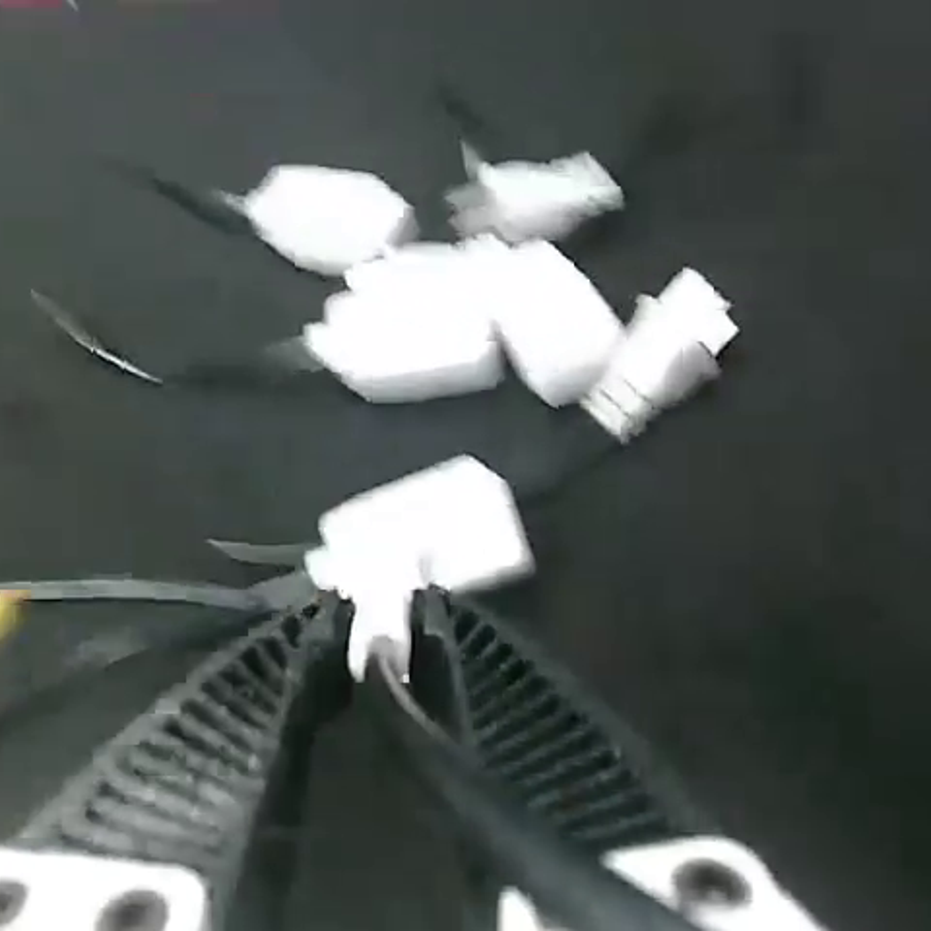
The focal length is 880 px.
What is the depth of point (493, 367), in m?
0.28
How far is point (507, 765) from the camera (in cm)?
9.3
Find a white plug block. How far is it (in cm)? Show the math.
Pixel: (561, 334)
Endpoints: (501, 276), (600, 375)
Size in the image = √((600 - 501)² + (375 - 276)²) = 140 px
Physical size ≈ 4.5 cm
Depth = focal length × physical size / size in the image = 880 × 4.5 / 140 = 28.3 cm
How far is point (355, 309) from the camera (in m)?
0.29
